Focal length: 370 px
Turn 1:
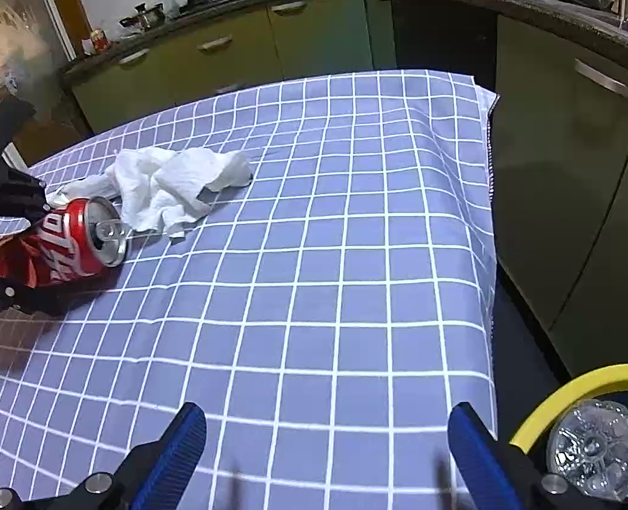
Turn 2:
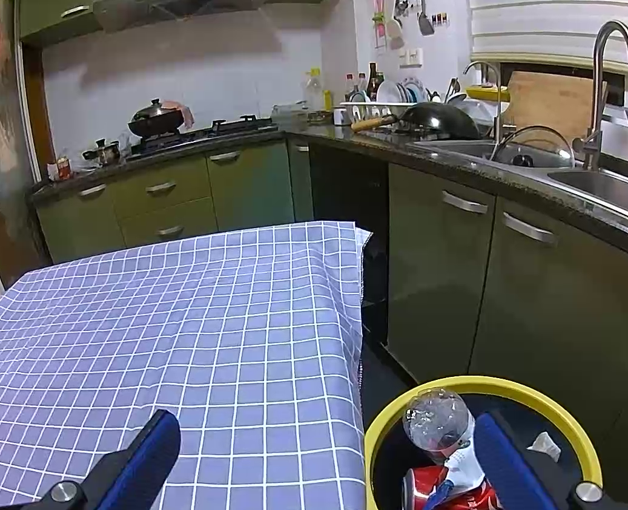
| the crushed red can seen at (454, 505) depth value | 23.5cm |
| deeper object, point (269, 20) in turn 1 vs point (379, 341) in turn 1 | point (269, 20) in turn 1 |
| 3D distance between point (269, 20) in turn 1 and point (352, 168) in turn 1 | 136.0cm |
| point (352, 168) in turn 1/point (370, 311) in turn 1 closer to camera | point (370, 311) in turn 1 |
